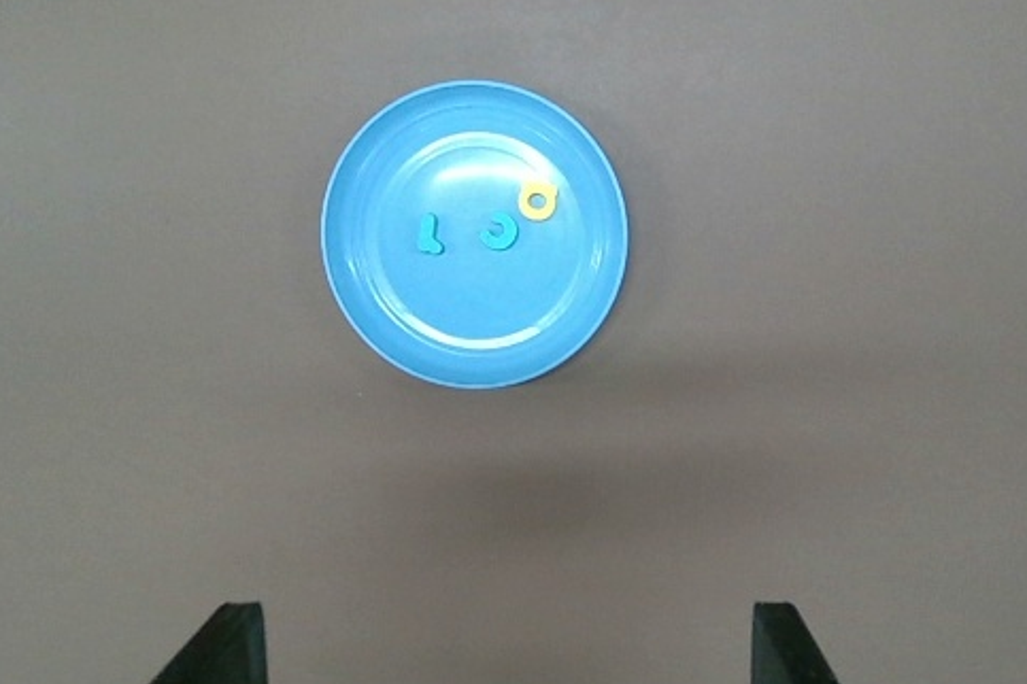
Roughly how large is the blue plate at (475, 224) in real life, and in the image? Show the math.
Actual size ~ 19.8 cm
Edges: (475, 81), (475, 387)
Size in the image = 387 - 81 = 306 px
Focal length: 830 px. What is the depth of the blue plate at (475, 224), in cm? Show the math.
Distance from the camera = focal length * actual size / size in the image = 830 * 19.8 / 306 = 53.7 cm
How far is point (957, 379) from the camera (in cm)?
55.4
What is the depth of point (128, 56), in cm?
54.5
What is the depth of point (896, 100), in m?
0.531
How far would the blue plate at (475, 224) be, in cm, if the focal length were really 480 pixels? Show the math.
Distance from the camera = focal length * actual size / size in the image = 480 * 19.8 / 306 = 31.1 cm
